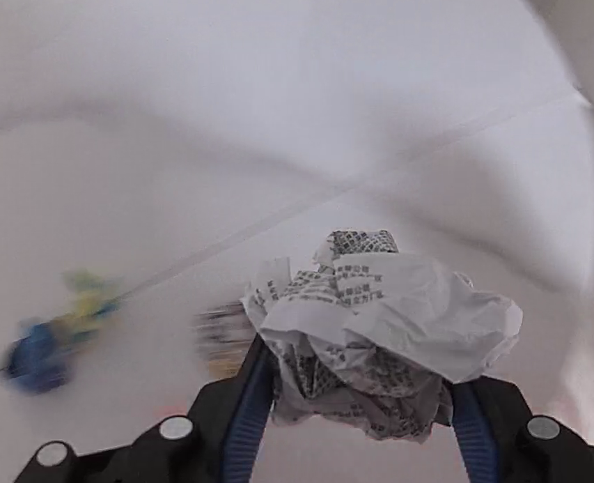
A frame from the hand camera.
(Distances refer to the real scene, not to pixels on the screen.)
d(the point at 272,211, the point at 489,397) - 211 mm
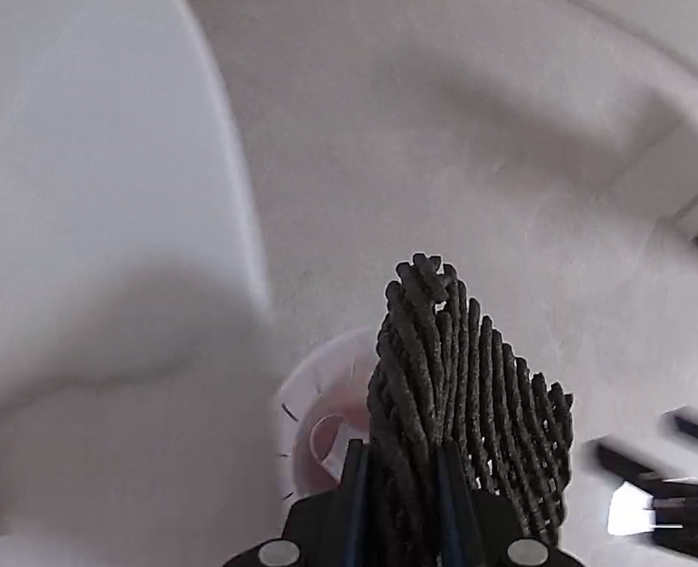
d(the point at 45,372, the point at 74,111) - 144 mm
